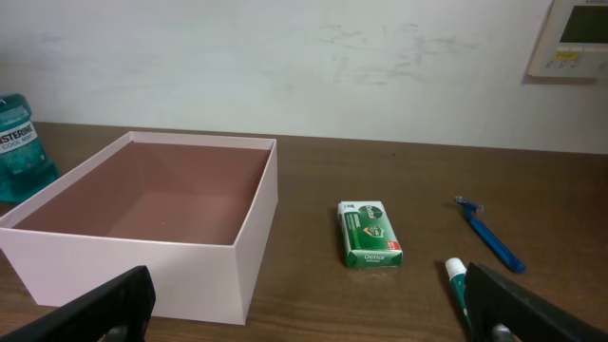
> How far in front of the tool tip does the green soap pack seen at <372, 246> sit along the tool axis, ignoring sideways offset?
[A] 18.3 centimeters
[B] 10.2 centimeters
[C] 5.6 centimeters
A
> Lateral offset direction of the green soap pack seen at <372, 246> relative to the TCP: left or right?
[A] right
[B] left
A
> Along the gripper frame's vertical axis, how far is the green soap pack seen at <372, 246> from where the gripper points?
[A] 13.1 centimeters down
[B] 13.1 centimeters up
A
